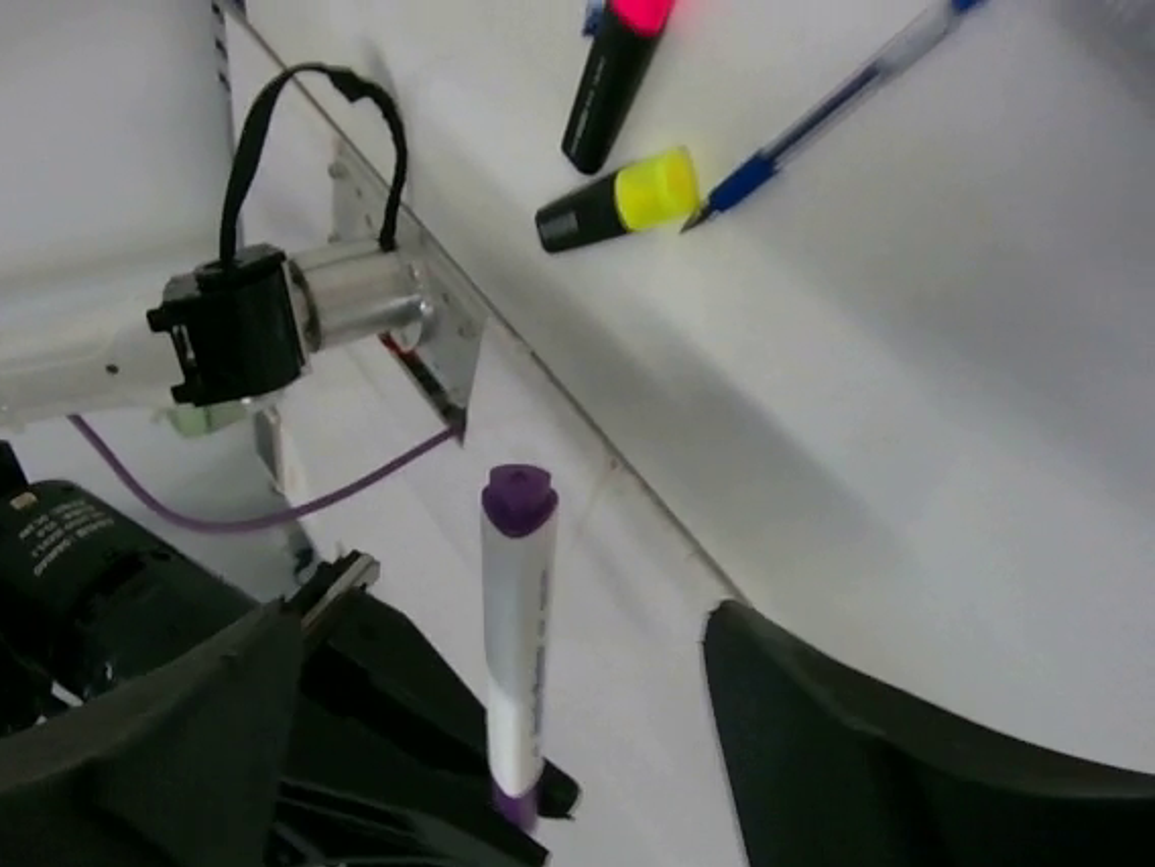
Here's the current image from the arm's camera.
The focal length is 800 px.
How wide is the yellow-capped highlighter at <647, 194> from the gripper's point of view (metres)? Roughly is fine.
0.03
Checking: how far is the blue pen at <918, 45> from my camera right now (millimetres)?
233
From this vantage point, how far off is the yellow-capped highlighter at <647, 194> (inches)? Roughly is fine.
13
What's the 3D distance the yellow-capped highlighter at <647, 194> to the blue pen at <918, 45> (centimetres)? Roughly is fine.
12
